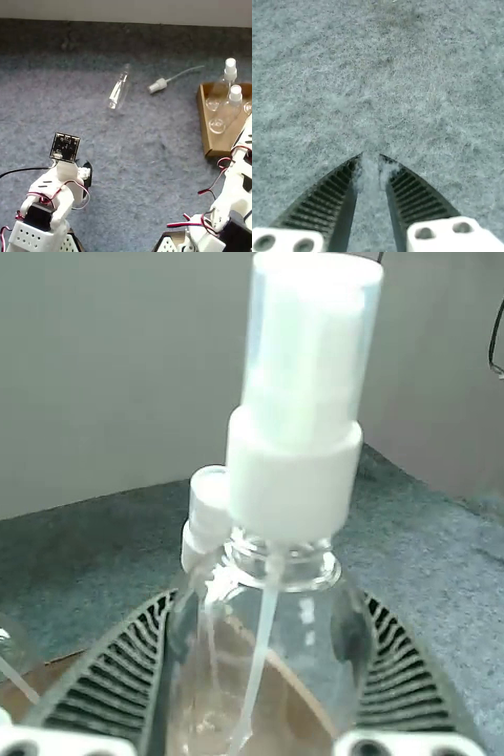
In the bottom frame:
how far is pixel (39, 312) from pixel (436, 505) in real life
Answer: 14.3 inches
Camera distance of pixel (444, 639)?
Answer: 11.7 inches
Distance from camera: which is greater, pixel (439, 496) or pixel (2, 462)?
Answer: Pixel (439, 496)
What's the camera's distance to pixel (193, 428)?
Answer: 17.4 inches
Report the depth value at pixel (436, 505).
Answer: 17.3 inches
